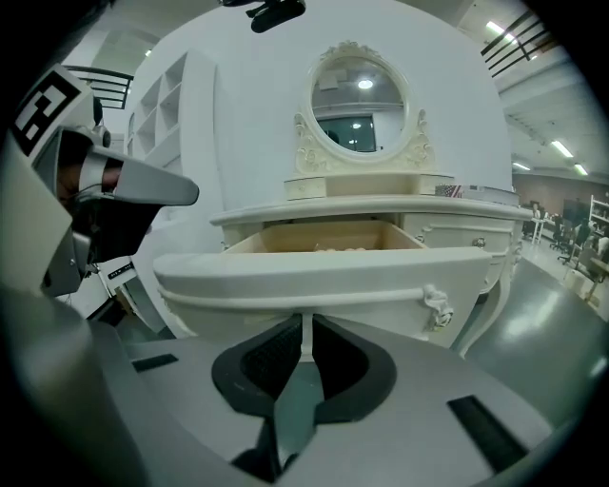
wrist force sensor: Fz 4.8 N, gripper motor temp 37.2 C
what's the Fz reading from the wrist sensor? 4.8 N
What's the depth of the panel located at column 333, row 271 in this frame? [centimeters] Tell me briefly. Around 9.7 cm.
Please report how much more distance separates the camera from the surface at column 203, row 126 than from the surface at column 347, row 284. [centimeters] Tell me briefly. Looks like 49.3 cm.
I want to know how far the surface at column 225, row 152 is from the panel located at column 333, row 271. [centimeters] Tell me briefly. About 98.3 cm.
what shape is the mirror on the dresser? Oval
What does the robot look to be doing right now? Opening or closing a vanity drawer
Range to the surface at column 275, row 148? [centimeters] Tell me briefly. Estimated at 66.8 cm.
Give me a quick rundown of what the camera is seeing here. A cream vanity table with an ornate mirror stands against a white wall, and one of its drawers is pulled open in front of the gripper. Part of a robot arm with a black and white marker is on the left. On the right the view opens onto a bright room with ceiling lights and work areas in the background.
